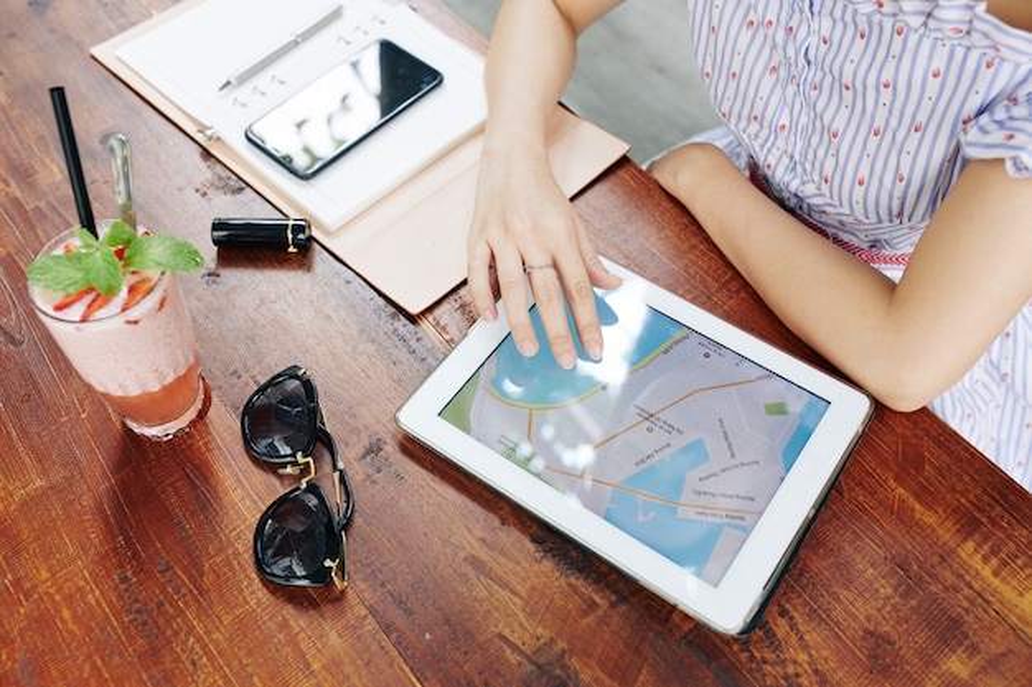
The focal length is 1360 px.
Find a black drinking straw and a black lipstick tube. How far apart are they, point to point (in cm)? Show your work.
Black drinking straw: pixel (73, 158), depth ≈ 76.0 cm
Black lipstick tube: pixel (261, 233), depth ≈ 92.2 cm
Difference in the image plane ≈ 8.0 cm
Depth difference = 92.2 − 76.0 = 16.2 cm
Distance = √(difference in the image plane² + depth difference²) = √(8.0² + 16.2²) = 18.1 cm
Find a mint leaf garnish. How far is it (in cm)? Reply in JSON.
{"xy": [111, 261], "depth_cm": 75.0}
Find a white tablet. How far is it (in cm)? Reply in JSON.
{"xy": [652, 443], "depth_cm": 82.8}
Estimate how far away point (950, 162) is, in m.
0.91
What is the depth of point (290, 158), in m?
0.96
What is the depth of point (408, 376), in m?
0.88
